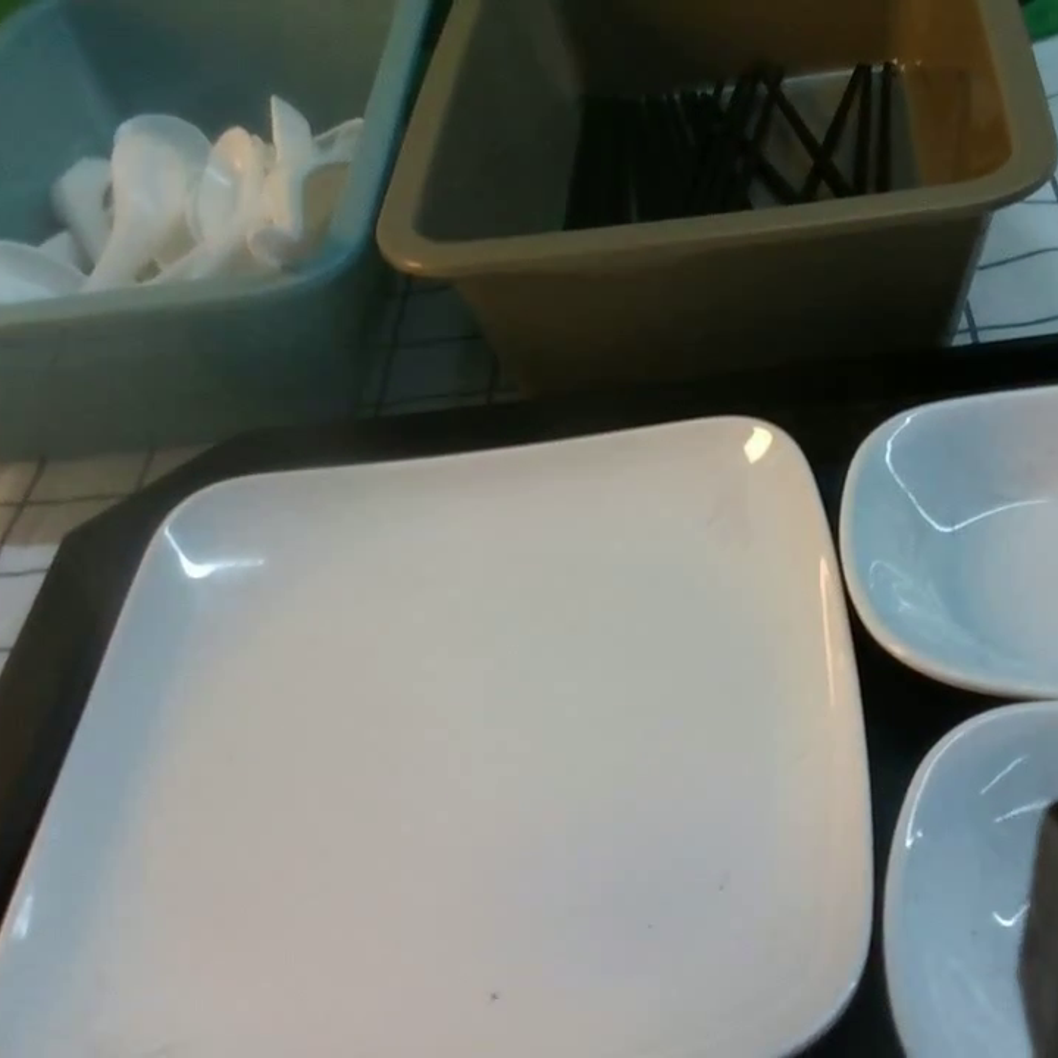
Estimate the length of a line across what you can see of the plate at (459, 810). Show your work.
True size ≈ 24.7 cm
Opposite edges: (74, 738), (863, 738)
Size in pixels = 863 − 74 = 789 px
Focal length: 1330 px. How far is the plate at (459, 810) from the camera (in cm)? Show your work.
Depth = focal length × true size / size in pixels = 1330 × 24.7 / 789 = 41.6 cm
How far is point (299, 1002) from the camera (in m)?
0.367
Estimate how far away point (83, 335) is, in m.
0.492
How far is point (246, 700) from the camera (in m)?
0.444
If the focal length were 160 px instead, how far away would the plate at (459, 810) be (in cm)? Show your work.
Depth = focal length × true size / size in pixels = 160 × 24.7 / 789 = 5.0 cm
